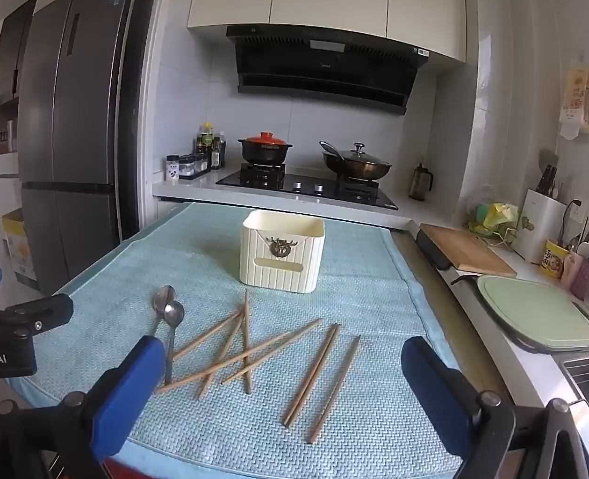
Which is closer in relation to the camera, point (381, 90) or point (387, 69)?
point (387, 69)

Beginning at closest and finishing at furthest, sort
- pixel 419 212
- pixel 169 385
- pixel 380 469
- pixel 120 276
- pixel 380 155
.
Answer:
pixel 380 469 < pixel 169 385 < pixel 120 276 < pixel 419 212 < pixel 380 155

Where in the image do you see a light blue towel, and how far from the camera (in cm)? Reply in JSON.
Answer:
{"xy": [360, 302], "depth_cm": 58.3}

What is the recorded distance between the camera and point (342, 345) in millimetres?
453

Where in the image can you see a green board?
[539,311]

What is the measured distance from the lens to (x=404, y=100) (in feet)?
4.249

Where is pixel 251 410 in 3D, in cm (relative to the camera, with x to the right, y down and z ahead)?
(-5.2, 21.3, 31.1)

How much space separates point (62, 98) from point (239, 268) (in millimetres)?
1237

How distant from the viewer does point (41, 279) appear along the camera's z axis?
51.62 inches

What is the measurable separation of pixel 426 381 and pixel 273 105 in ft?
5.271

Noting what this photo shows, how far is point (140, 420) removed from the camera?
257 mm

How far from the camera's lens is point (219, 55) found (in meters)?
1.380

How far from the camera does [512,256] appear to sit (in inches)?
32.14

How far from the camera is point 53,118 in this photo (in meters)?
0.933

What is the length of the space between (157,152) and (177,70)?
400mm

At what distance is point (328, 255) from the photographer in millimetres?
782

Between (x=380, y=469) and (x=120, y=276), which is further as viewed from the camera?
(x=120, y=276)

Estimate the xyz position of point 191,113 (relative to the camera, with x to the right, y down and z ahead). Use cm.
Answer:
(-52.0, -65.5, 131.3)

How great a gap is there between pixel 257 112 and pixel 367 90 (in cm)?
61.3

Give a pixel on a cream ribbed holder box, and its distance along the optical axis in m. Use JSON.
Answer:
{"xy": [282, 256], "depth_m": 0.559}
